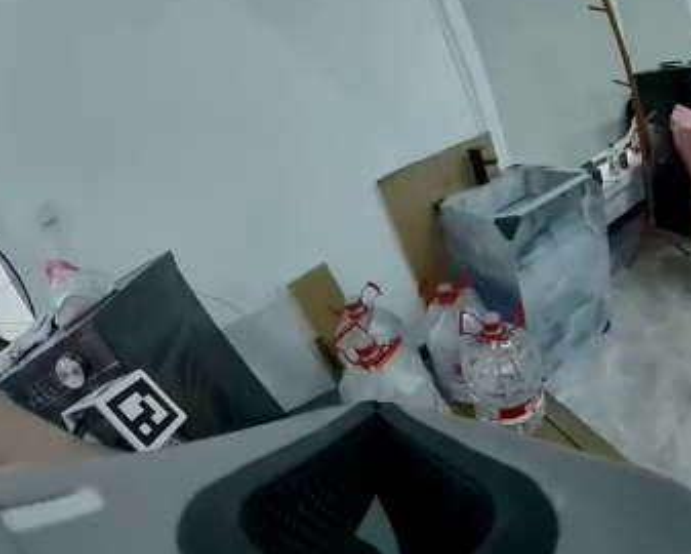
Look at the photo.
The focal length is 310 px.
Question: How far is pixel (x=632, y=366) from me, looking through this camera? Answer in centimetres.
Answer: 96.8 centimetres from the camera.

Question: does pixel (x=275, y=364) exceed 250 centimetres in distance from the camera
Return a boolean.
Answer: False

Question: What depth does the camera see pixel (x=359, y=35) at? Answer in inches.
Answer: 40.4 inches or so.

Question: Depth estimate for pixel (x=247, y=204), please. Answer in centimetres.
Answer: 117.0 centimetres from the camera.

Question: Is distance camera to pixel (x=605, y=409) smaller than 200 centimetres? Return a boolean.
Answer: True

